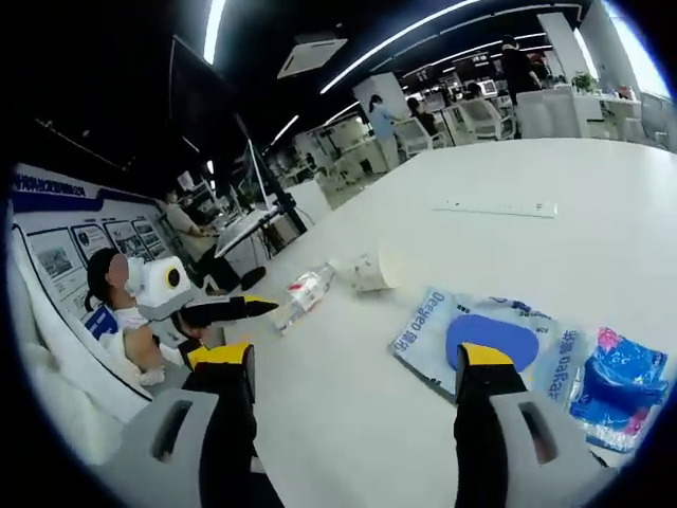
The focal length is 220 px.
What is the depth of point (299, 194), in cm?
220.7
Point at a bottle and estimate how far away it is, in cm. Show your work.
Pixel: (309, 288)
Edge pixels: (290, 283), (313, 307)
Size in pixels = sqrt((313 - 290)^2 + (307 - 283)^2) = 33 px
Real size: about 5.9 cm
Distance = focal length * real size / size in pixels = 220 * 5.9 / 33 = 39.3 cm
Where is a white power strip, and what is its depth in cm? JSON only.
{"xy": [511, 211], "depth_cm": 35.0}
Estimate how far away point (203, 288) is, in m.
1.431
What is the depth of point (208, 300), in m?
0.258
